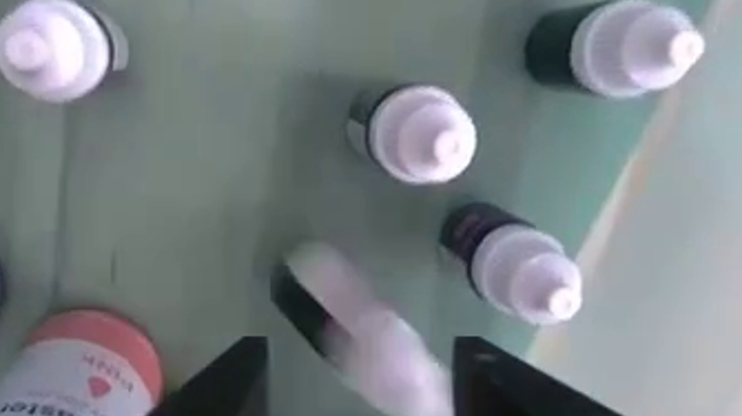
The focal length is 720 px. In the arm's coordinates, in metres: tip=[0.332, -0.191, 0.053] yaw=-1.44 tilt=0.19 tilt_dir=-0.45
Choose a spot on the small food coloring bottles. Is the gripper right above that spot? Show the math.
Small food coloring bottles: at (421, 131)
Spot straight below the gripper: (318, 268)
Gap right in the picture ≈ 0.014 m
Gap up in the picture ≈ 0.033 m
Picture right, in the arm's axes = (cos(yaw), sin(yaw)) = (cos(-1.44), sin(-1.44)) = (0.130, -0.991)
Picture up, in the arm's axes = (-sin(yaw), cos(yaw)) = (0.991, 0.130)
Move = gap right × picture right + gap up × picture up = 0.014 × (0.130, -0.991) + 0.033 × (0.991, 0.130) = (0.035, -0.010) m
New position = tip + move = (0.332, -0.191) + (0.035, -0.010) = (0.367, -0.201) m
Distance to move = √(0.035² + (-0.010)²) = 0.036 m
Lined up (within 0.02 m)? 0.036 ≥ 0.02, so no
